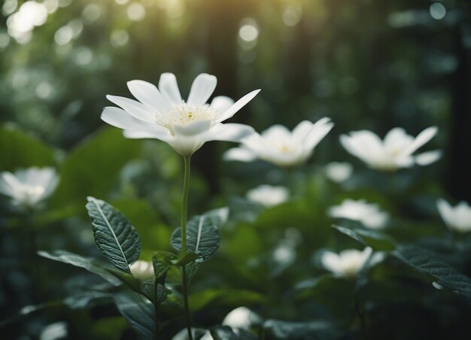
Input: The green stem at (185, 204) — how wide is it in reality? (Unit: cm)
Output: 0.3 cm
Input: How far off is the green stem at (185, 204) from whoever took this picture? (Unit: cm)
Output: 27.9 cm
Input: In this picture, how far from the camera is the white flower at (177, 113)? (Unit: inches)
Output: 12.1 in
